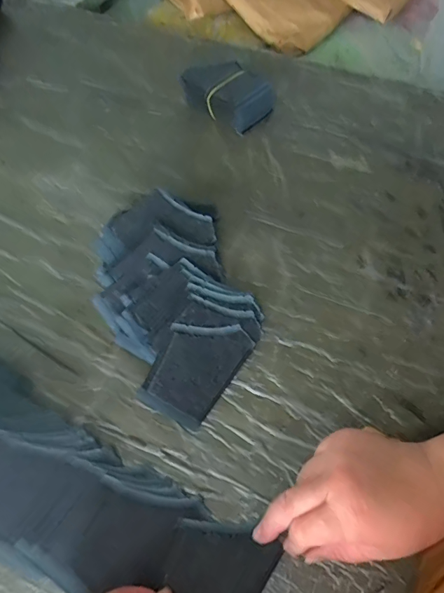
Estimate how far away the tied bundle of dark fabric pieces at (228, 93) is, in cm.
56.2
